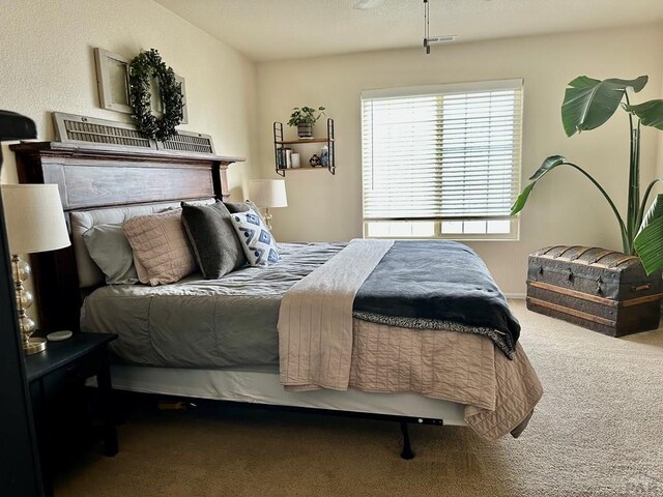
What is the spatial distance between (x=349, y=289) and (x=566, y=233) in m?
3.15

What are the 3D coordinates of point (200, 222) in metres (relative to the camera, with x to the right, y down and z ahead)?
(-0.76, -0.15, 2.53)

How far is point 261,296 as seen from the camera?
205 cm

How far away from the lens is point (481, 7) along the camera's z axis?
332cm

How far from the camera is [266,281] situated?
2.35 meters

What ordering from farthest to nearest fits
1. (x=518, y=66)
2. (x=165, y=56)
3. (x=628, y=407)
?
(x=518, y=66)
(x=165, y=56)
(x=628, y=407)

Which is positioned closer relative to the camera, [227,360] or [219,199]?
[227,360]

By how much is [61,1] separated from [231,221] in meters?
1.48

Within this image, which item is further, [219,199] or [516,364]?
[219,199]

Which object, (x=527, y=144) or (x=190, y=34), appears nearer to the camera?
(x=190, y=34)

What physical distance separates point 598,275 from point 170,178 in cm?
334

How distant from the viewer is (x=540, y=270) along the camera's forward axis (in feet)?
12.8

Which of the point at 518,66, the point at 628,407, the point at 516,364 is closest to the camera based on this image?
the point at 516,364

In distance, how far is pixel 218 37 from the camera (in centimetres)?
391

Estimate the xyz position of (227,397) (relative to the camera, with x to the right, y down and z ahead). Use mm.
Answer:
(-502, 717, 2115)

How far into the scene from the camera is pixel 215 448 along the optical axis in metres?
2.08

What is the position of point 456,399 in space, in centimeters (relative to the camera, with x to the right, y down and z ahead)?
(51, 61, 178)

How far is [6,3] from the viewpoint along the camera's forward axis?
2059 millimetres

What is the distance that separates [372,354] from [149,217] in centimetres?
148

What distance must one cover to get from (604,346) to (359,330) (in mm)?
2320

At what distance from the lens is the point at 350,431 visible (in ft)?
7.20

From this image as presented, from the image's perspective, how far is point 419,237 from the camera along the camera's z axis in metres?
4.59

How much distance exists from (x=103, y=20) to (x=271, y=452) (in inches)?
105
